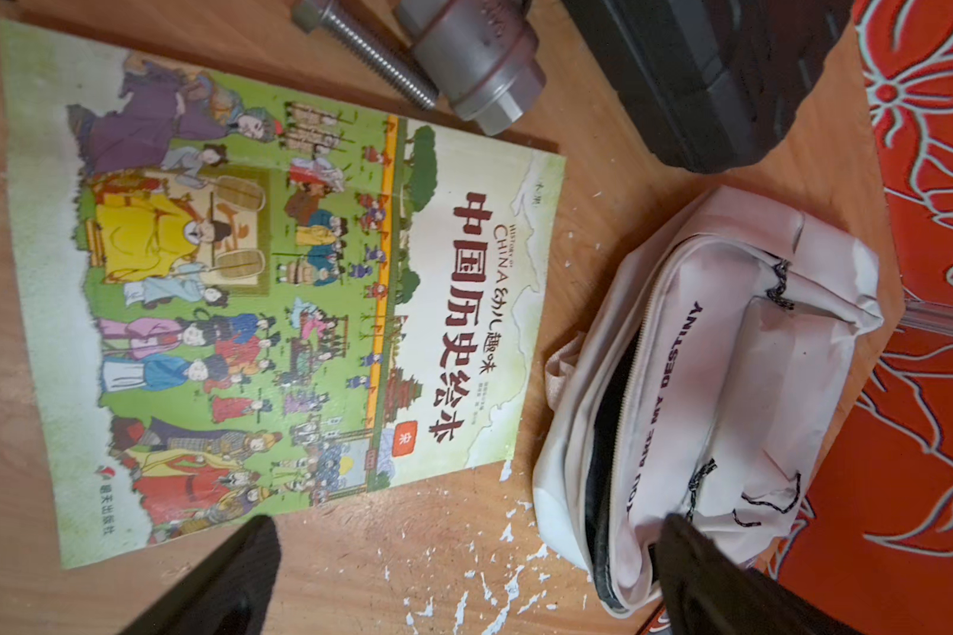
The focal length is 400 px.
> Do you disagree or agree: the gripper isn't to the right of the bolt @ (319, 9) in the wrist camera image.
disagree
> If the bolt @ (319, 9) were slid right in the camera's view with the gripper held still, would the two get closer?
yes
